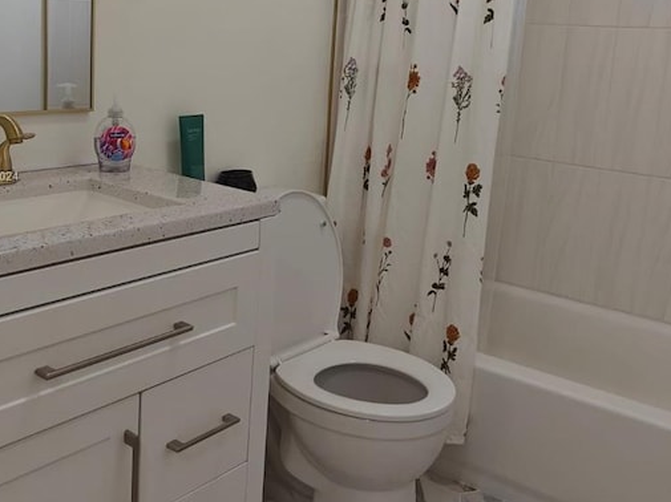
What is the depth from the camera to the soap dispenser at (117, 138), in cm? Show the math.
Edges: (115, 103), (115, 173)
Physical size across the view ≈ 14.6 cm
Size in pixels = 173 - 103 = 70 px
Focal length ≈ 780 px
Distance from the camera = focal length × physical size / size in pixels = 780 × 14.6 / 70 = 162.7 cm
